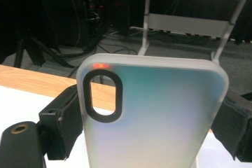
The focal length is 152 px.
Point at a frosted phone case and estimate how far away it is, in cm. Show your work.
Location: (149, 115)
Opposite edges: (80, 110), (218, 110)
Apparent size = 218 - 80 = 138 px
Actual size ≈ 6.9 cm
Depth = focal length · actual size / apparent size = 152 · 6.9 / 138 = 7.6 cm
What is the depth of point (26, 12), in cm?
122.1
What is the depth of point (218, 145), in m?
0.32
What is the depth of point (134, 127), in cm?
8.0
